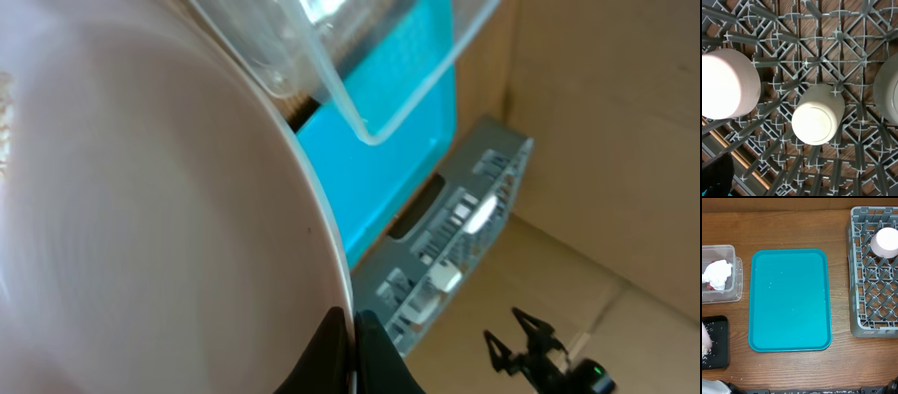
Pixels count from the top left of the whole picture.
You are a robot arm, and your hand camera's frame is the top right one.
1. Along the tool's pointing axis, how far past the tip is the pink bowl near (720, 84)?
About 167 mm.
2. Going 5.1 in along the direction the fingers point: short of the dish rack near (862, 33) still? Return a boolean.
True
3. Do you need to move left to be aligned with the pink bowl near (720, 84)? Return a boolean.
True
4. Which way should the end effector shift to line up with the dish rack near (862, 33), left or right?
Right, no doubt.
